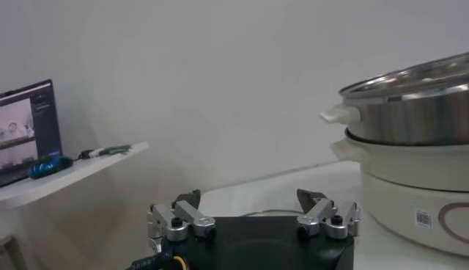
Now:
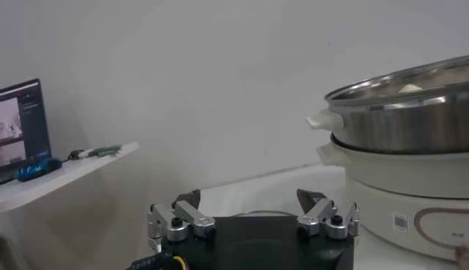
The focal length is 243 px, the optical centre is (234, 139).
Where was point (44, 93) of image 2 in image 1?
[56, 93]
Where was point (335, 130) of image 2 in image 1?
[350, 125]
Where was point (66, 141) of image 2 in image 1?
[77, 140]
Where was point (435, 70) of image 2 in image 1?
[454, 63]
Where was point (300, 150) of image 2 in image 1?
[310, 149]
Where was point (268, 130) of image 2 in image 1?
[278, 129]
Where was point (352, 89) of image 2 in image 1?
[367, 84]
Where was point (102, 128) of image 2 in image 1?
[112, 128]
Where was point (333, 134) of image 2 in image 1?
[347, 130]
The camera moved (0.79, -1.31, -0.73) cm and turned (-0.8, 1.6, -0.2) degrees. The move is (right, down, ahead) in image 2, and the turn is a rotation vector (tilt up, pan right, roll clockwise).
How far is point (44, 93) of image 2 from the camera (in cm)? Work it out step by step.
Match in image 1: (56, 93)
Lens distortion: small
Without the rotation = (56, 93) rotated by (0.8, -1.6, 0.2) degrees = (45, 88)
Disparity in y = 88 - 93 = -5 px, too small to triangulate
Depth ≈ 79.5 cm
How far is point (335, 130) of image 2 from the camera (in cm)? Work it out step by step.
Match in image 1: (350, 125)
Lens distortion: small
Without the rotation = (350, 125) rotated by (0.8, -1.6, 0.2) degrees = (342, 122)
Disparity in y = 122 - 130 = -8 px, too small to triangulate
Depth ≈ 37.0 cm
